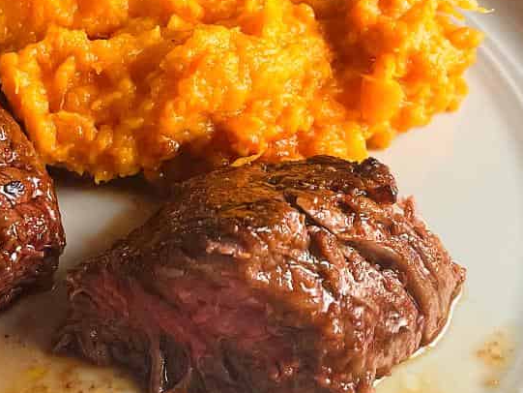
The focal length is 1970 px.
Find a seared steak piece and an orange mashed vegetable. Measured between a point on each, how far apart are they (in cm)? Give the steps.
Seared steak piece: pixel (267, 291), depth ≈ 37.9 cm
Orange mashed vegetable: pixel (207, 21), depth ≈ 43.5 cm
Offset in the image plane ≈ 5.3 cm
Depth offset = 43.5 − 37.9 = 5.6 cm
Total distance = √(offset in the image plane² + depth offset²) = √(5.3² + 5.6²) = 7.7 cm
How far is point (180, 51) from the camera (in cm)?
41.8
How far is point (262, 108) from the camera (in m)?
0.42
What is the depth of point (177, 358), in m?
0.39
